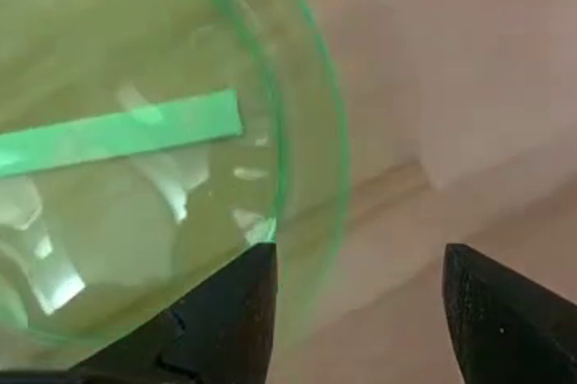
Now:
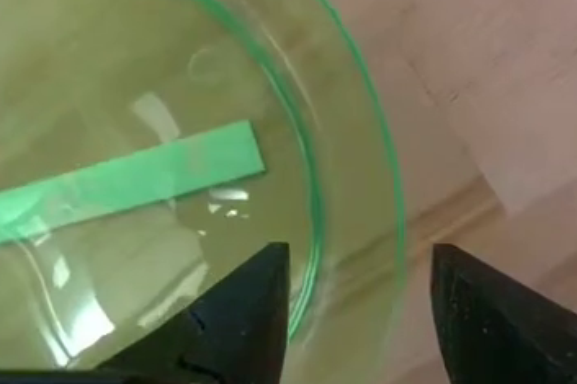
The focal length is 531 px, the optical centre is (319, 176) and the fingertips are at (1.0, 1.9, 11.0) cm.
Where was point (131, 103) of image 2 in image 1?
[134, 68]
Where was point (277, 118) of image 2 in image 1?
[258, 90]
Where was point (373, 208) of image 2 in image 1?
[325, 175]
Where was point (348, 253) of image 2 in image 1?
[301, 211]
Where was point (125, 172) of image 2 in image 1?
[123, 124]
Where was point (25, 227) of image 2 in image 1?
[33, 164]
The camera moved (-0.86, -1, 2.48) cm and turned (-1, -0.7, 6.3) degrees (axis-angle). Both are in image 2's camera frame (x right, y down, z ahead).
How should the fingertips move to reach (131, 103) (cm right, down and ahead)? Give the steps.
Match in image 1: (134, 68)
Lens distortion: small
Without the rotation = (134, 68) rotated by (1, 0.7, -6.3) degrees = (129, 79)
Parallax in y = 79 - 103 = -24 px
Pixels from centre = 79 - 176 = -97 px
Depth = (focal length * move down - pixels from centre * move ahead) / parallax = (531 * (-1) - (-97) * 2.48) / (-24) = (-531 - (-240.56)) / (-24) = -290.44 / (-24) = 12.1 cm
Right of the camera = (x - centre x) * depth / focal length = (131 - 319) * 12.1 / 531 = -4.3 cm
Down from the camera = (y - centre y) * depth / focal length = (103 - 176) * 12.1 / 531 = -1.7 cm
Offset = (right, down, depth) - fingertips = (-4.3, -1.7, 12.1) - (1.0, 1.9, 11.0) = (-5.3, -3.6, 1.1) cm
Between the fingers? no
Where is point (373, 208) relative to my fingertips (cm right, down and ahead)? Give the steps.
Match in image 1: (325, 175)
Lens distortion: small
Without the rotation = (325, 175) rotated by (1, 0.7, -6.3) degrees = (331, 165)
Parallax in y = 165 - 208 = -43 px
Pixels from centre = 165 - 176 = -11 px
Depth = (focal length * move down - pixels from centre * move ahead) / parallax = (531 * (-1) - (-11) * 2.48) / (-43) = (-531 - (-27.28)) / (-43) = -503.72 / (-43) = 11.7 cm
Right of the camera = (x - centre x) * depth / focal length = (373 - 319) * 11.7 / 531 = 1.2 cm
Down from the camera = (y - centre y) * depth / focal length = (208 - 176) * 11.7 / 531 = 0.7 cm
Offset = (right, down, depth) - fingertips = (1.2, 0.7, 11.7) - (1.0, 1.9, 11.0) = (0.2, -1.2, 0.7) cm
Between the fingers? maybe
